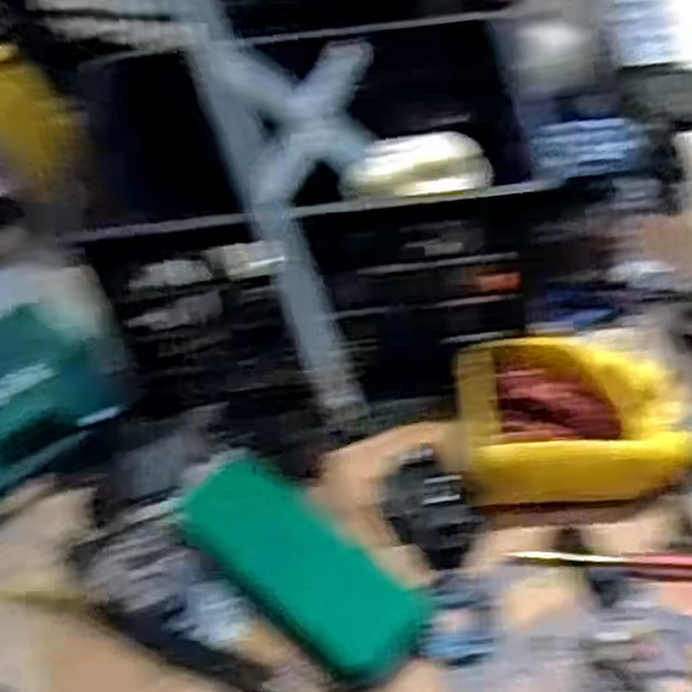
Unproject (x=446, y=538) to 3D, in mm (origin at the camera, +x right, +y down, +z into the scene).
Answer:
(101, 191, 882)

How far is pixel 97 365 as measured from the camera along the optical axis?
1066mm

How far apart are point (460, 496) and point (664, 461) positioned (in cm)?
19.8

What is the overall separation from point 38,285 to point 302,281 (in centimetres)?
69.6

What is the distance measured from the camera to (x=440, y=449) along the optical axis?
939mm

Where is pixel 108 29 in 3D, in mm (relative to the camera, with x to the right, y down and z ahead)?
(-306, -407, 1271)

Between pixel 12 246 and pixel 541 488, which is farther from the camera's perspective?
pixel 12 246

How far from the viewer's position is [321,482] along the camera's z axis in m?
0.95

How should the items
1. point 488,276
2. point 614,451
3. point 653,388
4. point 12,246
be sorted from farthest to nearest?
point 12,246 > point 488,276 > point 653,388 > point 614,451

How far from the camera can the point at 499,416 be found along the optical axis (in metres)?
0.91

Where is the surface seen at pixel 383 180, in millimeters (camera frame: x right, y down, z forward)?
(41, -167, 962)

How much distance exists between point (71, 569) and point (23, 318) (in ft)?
1.40

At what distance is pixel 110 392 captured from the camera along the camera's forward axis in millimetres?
1066

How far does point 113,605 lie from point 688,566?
22.50 inches

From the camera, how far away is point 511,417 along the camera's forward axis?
917 mm

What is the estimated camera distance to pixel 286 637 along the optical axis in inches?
33.46

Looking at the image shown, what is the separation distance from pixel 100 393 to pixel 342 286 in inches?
12.00

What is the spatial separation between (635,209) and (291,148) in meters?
0.47

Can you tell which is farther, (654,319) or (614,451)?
(654,319)

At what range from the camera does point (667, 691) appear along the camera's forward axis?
74.3 centimetres

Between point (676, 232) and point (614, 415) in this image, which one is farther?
point (676, 232)

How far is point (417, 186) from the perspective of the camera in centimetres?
96.3

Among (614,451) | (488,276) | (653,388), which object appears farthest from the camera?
(488,276)
